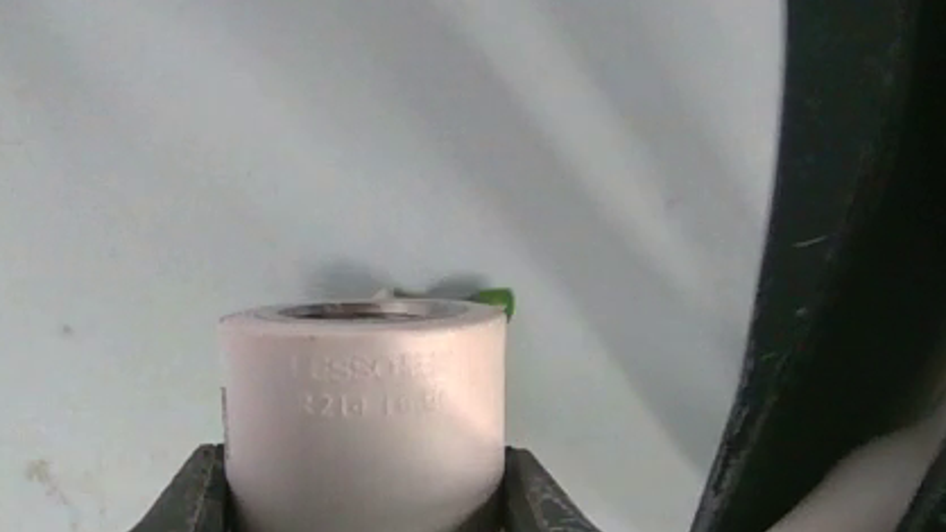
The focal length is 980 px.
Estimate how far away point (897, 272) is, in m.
0.134
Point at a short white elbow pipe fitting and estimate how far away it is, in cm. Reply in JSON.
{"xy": [365, 379], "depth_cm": 11.2}
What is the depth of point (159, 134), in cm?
52.6
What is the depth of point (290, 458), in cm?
11.5
